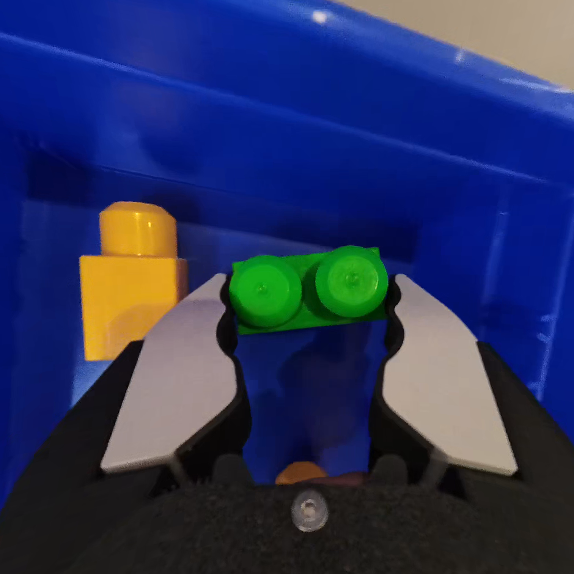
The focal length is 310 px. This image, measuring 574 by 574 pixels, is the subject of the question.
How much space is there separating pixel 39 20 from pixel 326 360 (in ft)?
0.495

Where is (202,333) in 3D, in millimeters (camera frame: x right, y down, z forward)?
(-25, 14, 94)

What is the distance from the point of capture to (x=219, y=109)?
0.271 ft

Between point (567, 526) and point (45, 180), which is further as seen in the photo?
point (45, 180)

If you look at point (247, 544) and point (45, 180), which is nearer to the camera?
point (247, 544)

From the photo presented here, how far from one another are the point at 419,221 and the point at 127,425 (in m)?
0.144

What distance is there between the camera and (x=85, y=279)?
0.115 meters

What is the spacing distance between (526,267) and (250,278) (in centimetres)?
9.9

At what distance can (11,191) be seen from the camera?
0.132 m

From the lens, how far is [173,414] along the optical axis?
0.229 feet

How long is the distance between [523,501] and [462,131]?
8.0cm

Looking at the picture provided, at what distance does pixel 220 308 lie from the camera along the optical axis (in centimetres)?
10.3

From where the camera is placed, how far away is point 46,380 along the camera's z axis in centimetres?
14.6

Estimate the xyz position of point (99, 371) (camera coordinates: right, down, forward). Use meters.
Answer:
(-0.086, 0.040, 0.149)

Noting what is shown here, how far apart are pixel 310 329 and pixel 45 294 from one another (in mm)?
120

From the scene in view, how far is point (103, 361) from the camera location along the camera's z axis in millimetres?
149

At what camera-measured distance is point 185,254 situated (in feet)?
0.491

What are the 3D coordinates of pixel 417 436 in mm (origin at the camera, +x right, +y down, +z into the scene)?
(28, 32, 61)

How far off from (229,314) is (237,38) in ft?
0.252

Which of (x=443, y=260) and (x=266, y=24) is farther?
(x=443, y=260)

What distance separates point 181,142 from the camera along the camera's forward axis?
10.5 cm
